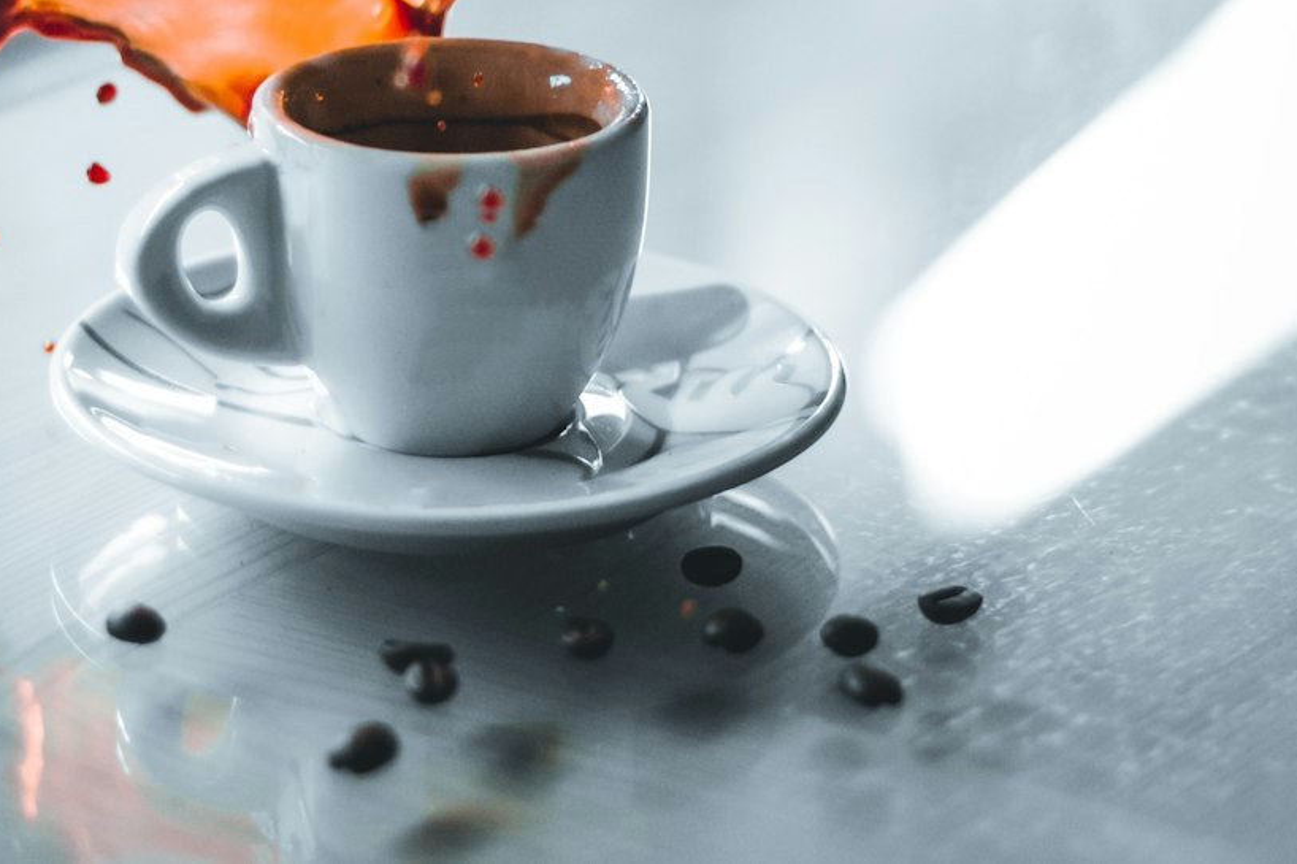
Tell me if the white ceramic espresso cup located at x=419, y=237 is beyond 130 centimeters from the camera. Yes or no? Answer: no
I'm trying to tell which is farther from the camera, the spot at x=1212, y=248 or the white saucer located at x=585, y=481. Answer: spot at x=1212, y=248
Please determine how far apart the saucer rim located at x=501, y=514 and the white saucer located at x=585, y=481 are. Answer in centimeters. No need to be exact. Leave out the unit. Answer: 2
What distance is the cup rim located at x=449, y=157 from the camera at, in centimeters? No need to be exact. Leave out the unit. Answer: 63
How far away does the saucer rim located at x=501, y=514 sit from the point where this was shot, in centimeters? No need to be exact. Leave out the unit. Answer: 62
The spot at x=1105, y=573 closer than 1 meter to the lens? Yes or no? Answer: yes
